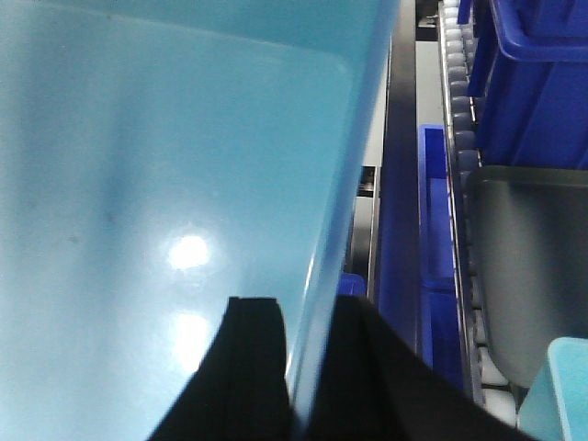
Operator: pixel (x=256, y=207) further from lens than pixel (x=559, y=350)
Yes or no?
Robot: No.
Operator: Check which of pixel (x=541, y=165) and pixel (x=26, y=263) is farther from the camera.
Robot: Pixel (x=541, y=165).
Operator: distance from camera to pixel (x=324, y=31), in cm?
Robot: 20.1 cm.
